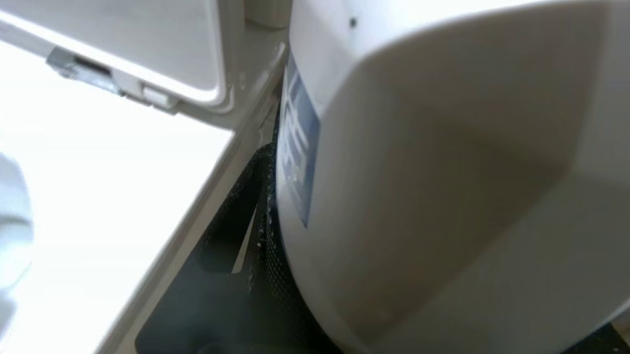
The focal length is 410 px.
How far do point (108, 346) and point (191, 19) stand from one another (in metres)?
0.207

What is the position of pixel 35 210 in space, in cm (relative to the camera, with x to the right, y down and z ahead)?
(-18.3, 2.2, 27.0)

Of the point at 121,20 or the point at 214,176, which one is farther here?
the point at 214,176

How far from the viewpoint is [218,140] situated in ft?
0.978

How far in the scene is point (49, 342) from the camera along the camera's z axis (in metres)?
0.251

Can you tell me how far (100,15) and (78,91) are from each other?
0.271ft

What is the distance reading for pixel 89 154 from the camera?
0.283 metres

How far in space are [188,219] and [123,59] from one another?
0.112 m

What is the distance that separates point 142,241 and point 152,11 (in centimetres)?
14.5

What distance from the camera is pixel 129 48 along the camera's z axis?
0.819 ft

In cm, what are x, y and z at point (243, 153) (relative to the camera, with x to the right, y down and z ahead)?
(-5.7, -1.9, 32.8)

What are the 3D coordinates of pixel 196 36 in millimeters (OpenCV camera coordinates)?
(-64, -76, 220)

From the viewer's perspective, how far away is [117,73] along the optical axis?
273 millimetres

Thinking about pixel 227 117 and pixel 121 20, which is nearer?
pixel 121 20

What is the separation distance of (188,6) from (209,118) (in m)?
0.104

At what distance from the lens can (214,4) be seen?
195mm

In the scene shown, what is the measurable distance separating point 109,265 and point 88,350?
0.052 meters

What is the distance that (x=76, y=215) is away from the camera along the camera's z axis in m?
0.272

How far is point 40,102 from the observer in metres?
0.289

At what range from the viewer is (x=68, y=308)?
0.845 ft
